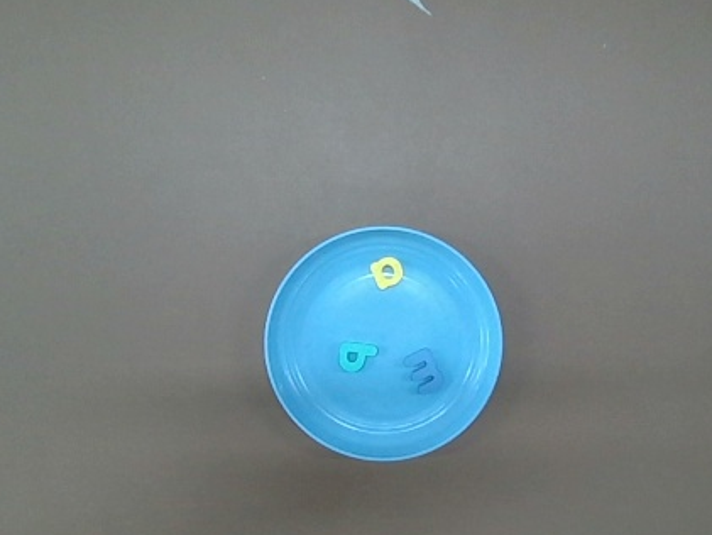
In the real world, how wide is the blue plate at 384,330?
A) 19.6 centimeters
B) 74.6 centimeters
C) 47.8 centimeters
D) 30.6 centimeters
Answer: A
